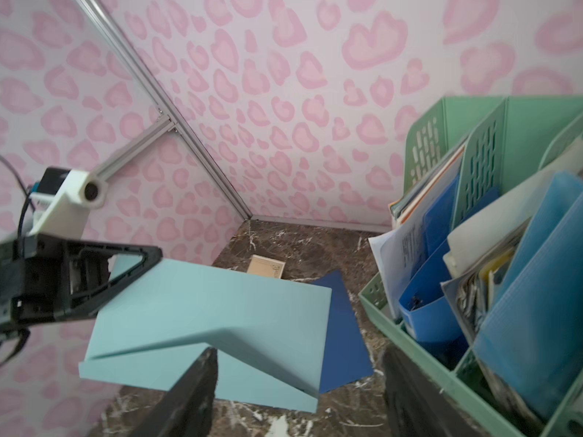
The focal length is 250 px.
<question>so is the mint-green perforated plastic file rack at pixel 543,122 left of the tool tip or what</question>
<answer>No</answer>
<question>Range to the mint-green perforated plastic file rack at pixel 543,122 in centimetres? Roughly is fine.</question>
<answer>Approximately 29 cm</answer>
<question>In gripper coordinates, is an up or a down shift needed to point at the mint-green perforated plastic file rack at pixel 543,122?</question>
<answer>Up</answer>
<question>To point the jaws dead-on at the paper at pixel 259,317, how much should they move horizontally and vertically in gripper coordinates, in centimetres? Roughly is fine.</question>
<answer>Left 4 cm and down 9 cm</answer>
